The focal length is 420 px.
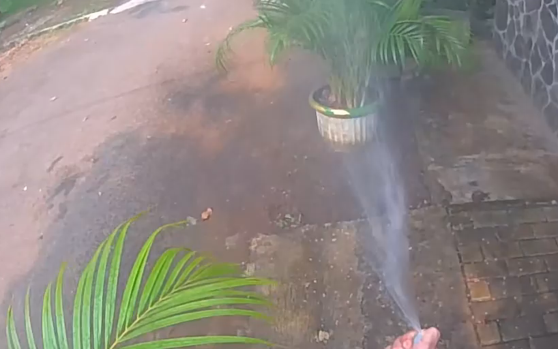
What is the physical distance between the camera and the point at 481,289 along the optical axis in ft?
5.252

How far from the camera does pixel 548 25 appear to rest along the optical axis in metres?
2.501

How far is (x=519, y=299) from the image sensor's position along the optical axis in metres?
1.501

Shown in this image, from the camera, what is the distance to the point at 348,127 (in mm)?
2605

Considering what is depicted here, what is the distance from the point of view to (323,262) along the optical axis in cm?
209.2

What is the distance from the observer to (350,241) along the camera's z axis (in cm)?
211.5

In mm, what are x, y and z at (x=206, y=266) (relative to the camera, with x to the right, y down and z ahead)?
(-94, 116, 522)

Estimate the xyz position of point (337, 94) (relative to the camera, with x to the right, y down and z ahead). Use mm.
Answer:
(368, -519, 2658)

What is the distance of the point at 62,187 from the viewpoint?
2.951 m

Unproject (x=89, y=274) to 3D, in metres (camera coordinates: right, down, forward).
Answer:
(-0.235, 0.114, 0.466)

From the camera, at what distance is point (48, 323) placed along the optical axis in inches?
16.71

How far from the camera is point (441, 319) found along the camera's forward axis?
157.0cm
